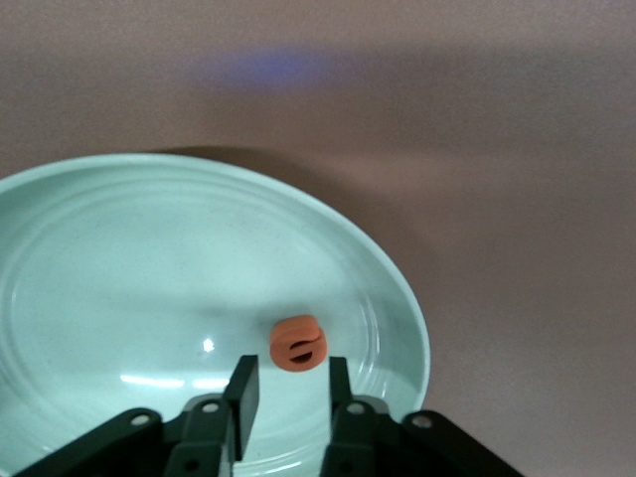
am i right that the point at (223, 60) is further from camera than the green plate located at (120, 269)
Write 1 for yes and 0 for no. 0
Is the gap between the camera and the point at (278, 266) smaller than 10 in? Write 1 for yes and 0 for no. 1
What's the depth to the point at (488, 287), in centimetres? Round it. Approximately 17 cm.
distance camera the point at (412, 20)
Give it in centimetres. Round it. Approximately 12 cm.
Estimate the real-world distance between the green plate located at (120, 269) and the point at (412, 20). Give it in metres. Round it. Approximately 0.14 m.
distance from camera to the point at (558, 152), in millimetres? Approximately 142 mm.
